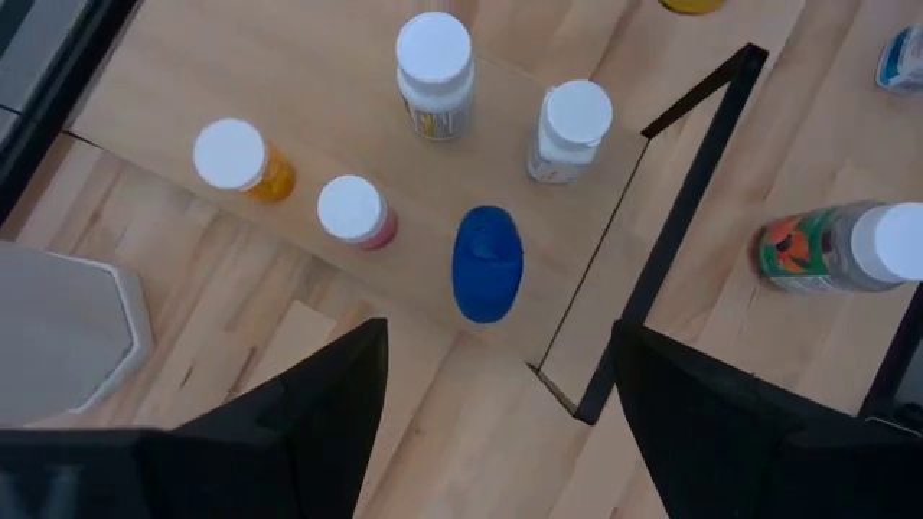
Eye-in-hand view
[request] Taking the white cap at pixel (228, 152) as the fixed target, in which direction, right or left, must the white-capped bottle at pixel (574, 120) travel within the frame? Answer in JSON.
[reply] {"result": "left"}
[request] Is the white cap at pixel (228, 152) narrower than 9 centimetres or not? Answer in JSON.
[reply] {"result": true}
